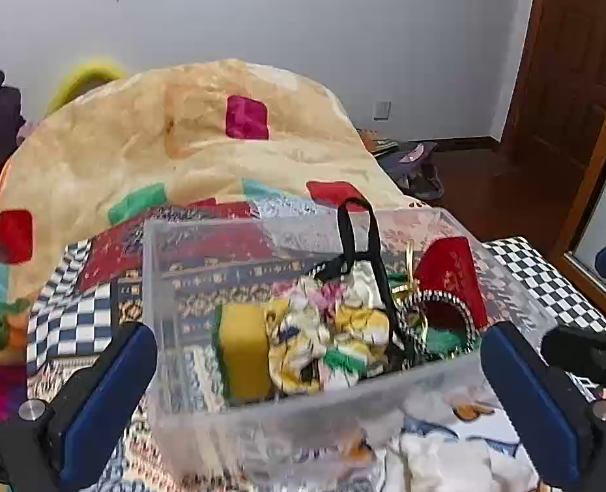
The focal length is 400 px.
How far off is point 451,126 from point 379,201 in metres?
1.703

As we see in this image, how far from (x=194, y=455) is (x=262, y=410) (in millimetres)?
51

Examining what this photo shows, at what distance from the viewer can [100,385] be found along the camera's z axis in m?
0.079

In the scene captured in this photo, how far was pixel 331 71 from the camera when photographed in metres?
1.608

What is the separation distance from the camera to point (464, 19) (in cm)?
166.2

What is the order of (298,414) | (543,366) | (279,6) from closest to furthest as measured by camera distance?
1. (543,366)
2. (298,414)
3. (279,6)

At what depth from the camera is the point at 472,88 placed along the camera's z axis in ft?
6.393

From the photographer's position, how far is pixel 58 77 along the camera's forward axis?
46.45 inches

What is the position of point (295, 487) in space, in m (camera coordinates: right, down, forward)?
(-0.006, 0.142, 0.205)

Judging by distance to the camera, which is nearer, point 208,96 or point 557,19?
point 208,96

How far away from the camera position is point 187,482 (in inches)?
7.77

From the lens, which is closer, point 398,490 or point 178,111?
point 398,490

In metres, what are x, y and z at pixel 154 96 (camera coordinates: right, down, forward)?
(-0.273, -0.264, 0.654)

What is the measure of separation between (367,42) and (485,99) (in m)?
0.912

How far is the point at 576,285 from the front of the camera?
1.208 m

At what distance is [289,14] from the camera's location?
1.381 metres

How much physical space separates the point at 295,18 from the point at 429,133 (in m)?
0.999

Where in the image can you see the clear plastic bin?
[189, 287]
